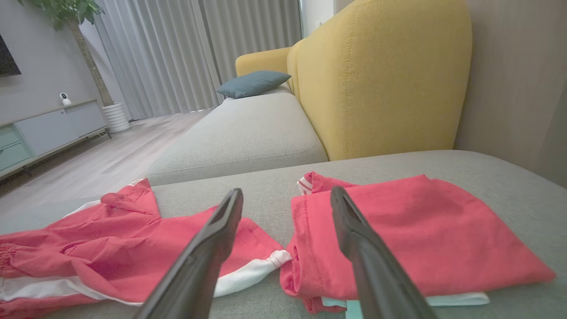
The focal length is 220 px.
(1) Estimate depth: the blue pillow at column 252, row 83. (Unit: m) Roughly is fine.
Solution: Approx. 1.59 metres.
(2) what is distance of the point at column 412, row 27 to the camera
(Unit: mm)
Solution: Approx. 420 millimetres.
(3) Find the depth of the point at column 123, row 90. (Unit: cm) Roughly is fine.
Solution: Approx. 348 centimetres.
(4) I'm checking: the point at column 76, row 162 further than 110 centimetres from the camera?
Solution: Yes.
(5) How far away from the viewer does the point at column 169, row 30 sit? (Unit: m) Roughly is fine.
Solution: Approx. 3.12 metres.
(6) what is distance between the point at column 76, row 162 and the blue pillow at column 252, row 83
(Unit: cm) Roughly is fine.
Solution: Approx. 188 centimetres.
